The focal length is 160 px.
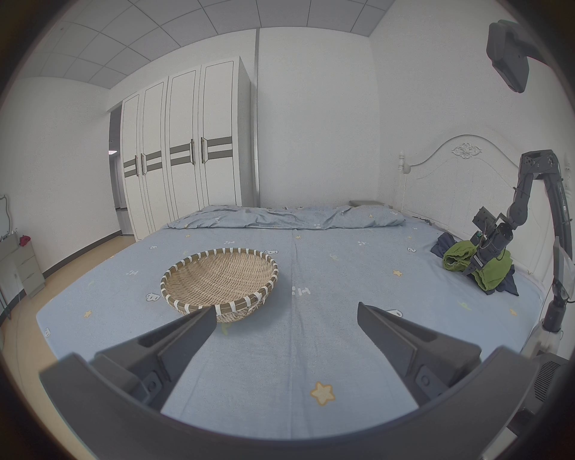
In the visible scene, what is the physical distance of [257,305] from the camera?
0.896 feet

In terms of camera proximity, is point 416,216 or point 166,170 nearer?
point 416,216

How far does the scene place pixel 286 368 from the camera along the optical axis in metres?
0.20

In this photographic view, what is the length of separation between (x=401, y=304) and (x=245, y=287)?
404 mm

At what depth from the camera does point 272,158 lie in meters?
1.73

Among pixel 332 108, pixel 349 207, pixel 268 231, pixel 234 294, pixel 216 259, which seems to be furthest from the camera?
pixel 332 108

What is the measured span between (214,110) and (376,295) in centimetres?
170.1

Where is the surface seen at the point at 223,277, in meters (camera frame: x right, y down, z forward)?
(-0.188, 0.139, 0.426)

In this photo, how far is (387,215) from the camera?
0.93 metres

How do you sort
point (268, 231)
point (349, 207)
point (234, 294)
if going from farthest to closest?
point (349, 207) > point (268, 231) > point (234, 294)

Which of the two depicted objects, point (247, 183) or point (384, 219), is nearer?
point (384, 219)

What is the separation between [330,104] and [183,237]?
2.02 meters

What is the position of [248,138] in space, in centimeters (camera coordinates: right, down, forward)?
(-43.3, -101.3, 155.0)

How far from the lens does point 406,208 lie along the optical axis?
122.0 centimetres

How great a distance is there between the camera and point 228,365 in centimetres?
19.7

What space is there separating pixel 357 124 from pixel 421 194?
1162mm

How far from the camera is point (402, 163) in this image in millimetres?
1208

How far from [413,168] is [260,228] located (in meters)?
1.37

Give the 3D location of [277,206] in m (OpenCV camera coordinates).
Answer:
(-0.126, -0.285, 1.868)

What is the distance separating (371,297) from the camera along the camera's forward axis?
0.35 metres

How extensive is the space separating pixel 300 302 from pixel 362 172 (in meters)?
1.90

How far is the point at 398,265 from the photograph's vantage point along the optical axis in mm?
474

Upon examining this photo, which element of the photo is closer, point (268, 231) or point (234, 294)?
point (234, 294)
